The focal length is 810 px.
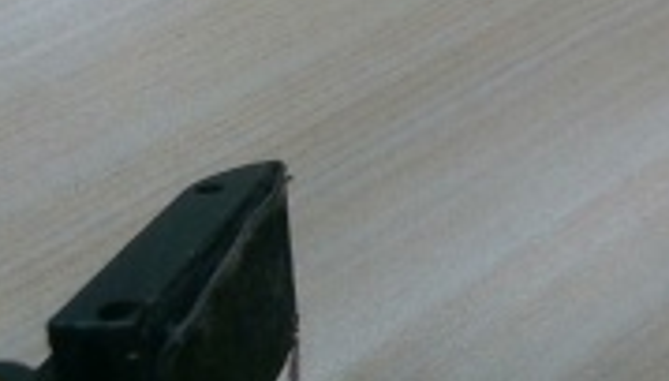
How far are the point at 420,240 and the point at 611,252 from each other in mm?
33

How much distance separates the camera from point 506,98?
0.497ft

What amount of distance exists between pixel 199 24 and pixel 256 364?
9.7 centimetres

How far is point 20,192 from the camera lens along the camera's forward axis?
15.4 centimetres

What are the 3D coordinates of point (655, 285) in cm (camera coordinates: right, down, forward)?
(5.3, 1.6, 12.9)

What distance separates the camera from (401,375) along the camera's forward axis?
12.8 cm

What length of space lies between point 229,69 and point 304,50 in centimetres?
1.5

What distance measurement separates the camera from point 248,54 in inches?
6.45

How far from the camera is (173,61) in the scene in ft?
0.541

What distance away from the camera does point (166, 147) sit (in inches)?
6.09

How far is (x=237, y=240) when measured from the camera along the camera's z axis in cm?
8.4

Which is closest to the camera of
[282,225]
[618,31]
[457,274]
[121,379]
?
[121,379]

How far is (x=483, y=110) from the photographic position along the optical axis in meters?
0.151

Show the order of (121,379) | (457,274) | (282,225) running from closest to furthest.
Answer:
(121,379) < (282,225) < (457,274)

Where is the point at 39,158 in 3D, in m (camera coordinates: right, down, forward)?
(-0.051, -0.006, 0.157)

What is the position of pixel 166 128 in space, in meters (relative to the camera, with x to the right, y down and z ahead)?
(-0.030, -0.011, 0.157)

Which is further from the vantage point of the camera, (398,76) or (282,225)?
(398,76)

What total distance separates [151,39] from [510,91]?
0.233 feet

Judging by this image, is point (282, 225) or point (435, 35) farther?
point (435, 35)

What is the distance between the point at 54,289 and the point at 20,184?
2.2 cm

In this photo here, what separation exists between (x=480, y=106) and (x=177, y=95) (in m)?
0.057

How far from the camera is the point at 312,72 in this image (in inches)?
6.30

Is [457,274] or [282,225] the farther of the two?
[457,274]
